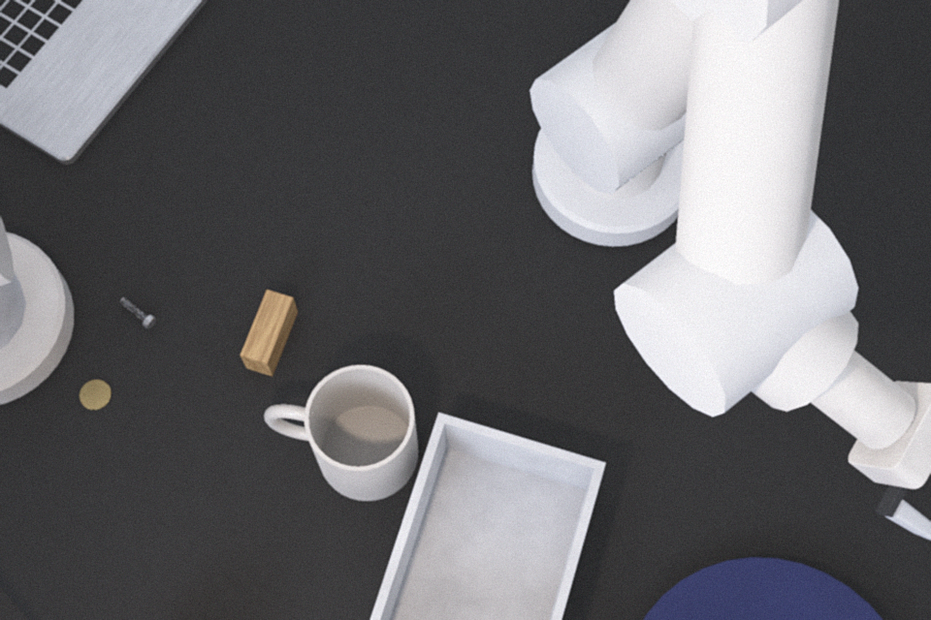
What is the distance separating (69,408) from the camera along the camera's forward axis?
109.0 centimetres

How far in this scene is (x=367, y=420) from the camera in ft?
3.551

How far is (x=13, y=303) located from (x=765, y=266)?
1.921 feet

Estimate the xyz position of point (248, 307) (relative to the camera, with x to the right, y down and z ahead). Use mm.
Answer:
(-179, -2, 1120)

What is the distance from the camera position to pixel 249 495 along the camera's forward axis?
1.065m

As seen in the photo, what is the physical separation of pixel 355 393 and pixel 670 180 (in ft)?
1.036

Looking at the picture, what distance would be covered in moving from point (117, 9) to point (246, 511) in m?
0.470

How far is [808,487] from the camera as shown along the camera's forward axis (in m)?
1.068

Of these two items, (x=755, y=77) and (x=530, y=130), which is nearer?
(x=755, y=77)

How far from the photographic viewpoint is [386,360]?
3.623ft

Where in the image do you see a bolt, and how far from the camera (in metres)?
[139,313], 1.109 metres

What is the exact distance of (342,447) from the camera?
1075 mm

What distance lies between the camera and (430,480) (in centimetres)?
102.9

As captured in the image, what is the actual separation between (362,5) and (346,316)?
0.979 feet

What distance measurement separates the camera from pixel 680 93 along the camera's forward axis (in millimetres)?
914

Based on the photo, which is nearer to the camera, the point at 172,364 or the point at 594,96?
the point at 594,96

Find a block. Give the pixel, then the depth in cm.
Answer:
(269, 332), 107.7 cm

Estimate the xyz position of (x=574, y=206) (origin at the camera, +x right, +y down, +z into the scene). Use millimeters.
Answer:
(90, -85, 1114)

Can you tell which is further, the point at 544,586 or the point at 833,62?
the point at 833,62
